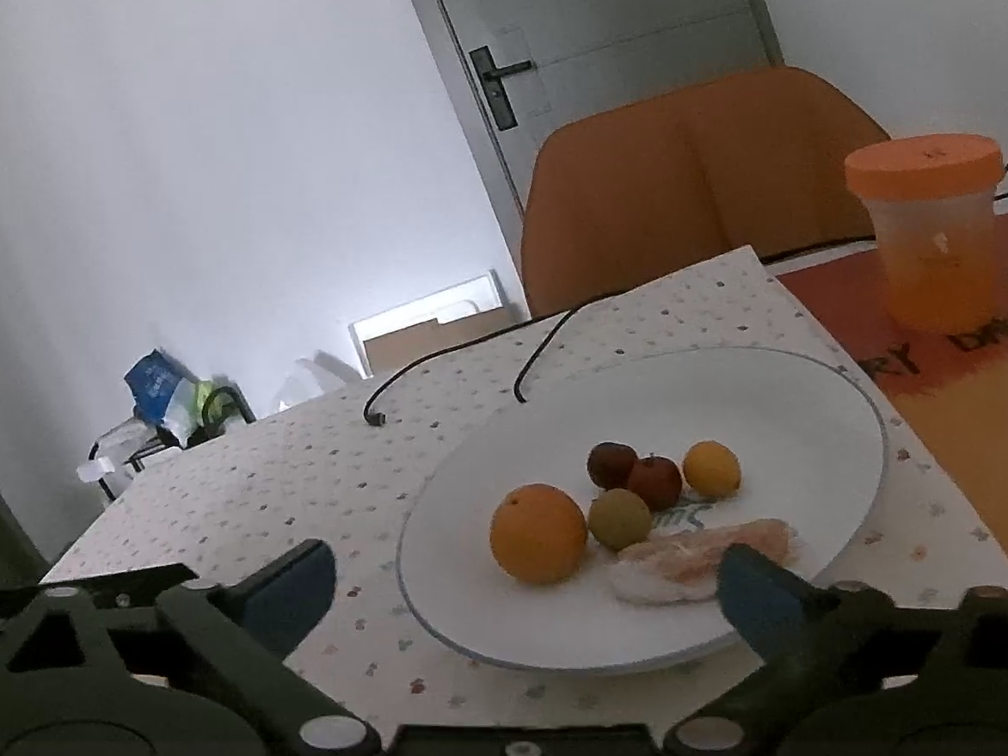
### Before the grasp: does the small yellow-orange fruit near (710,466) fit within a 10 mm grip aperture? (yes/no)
no

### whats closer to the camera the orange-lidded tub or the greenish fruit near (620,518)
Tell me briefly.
Should be the greenish fruit.

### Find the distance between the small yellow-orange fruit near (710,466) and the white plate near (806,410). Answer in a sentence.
That's roughly 50 mm.

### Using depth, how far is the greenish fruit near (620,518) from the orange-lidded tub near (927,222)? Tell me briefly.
Just about 235 mm.

